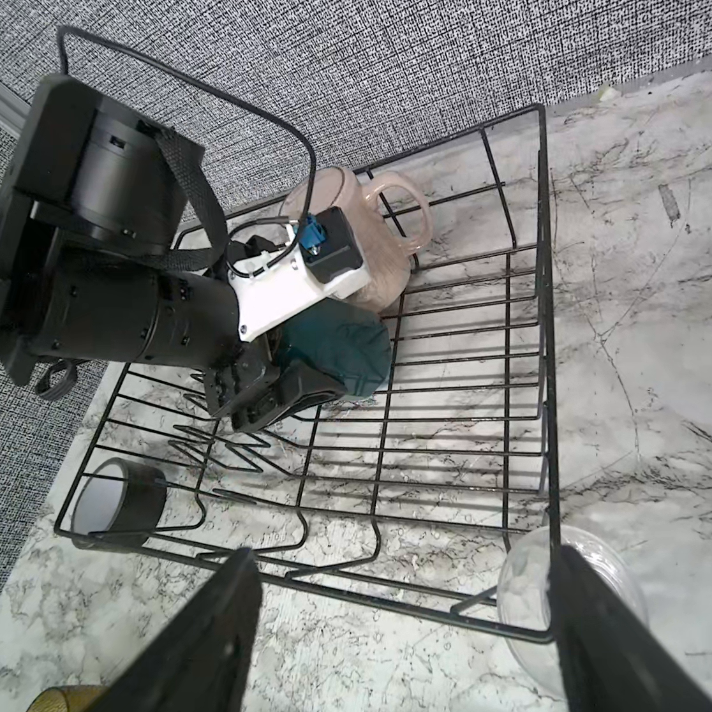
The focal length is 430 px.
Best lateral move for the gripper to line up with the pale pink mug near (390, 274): left.
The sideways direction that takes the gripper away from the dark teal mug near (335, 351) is right.
